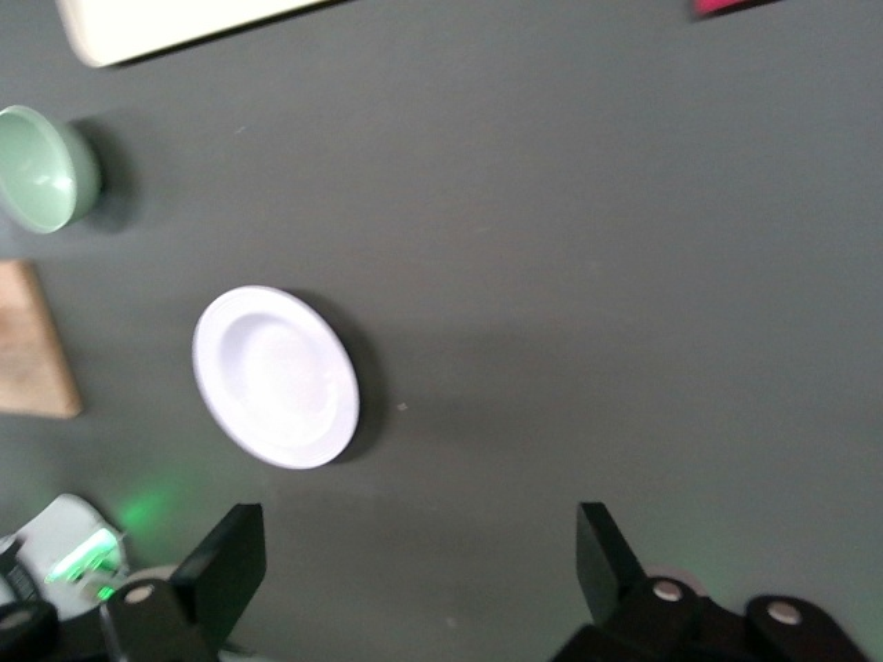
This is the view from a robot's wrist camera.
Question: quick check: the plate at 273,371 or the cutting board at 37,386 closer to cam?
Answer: the plate

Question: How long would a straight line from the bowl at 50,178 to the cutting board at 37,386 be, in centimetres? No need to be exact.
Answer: 36 cm

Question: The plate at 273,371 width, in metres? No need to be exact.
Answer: 0.22 m

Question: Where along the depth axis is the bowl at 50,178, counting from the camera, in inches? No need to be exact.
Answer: 25 in

